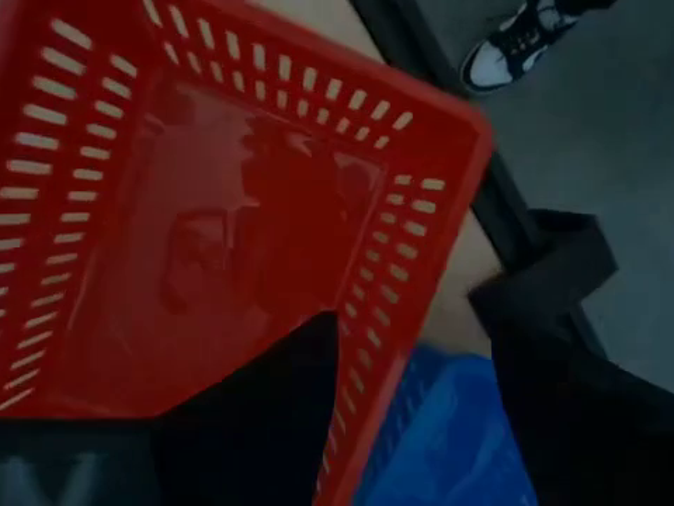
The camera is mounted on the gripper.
closer to camera (the spot at 125,297 vs the spot at 347,432) ... The spot at 347,432
more distant: the red basket at 197,241 or the spot at 392,384 ... The red basket at 197,241
the spot at 141,170 distance to camera ... 0.17m
